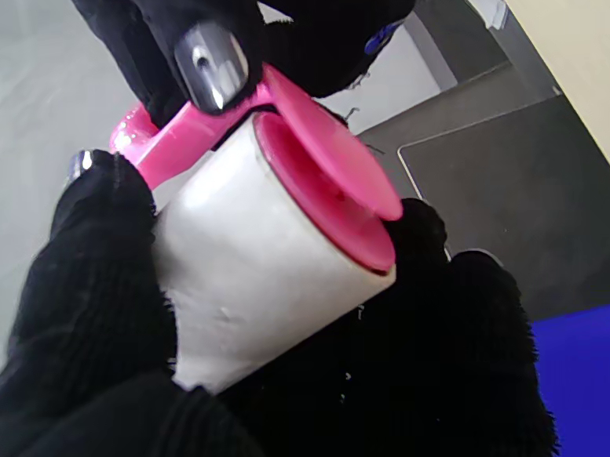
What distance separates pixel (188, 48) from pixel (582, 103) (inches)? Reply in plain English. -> Close to 16.5 inches.
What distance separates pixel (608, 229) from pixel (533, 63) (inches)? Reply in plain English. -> Close to 8.1 inches.
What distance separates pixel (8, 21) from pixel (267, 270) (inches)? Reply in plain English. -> Close to 36.3 inches.
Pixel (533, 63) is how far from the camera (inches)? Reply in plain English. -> About 21.0 inches.
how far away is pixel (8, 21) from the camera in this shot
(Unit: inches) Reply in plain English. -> That's 28.5 inches.
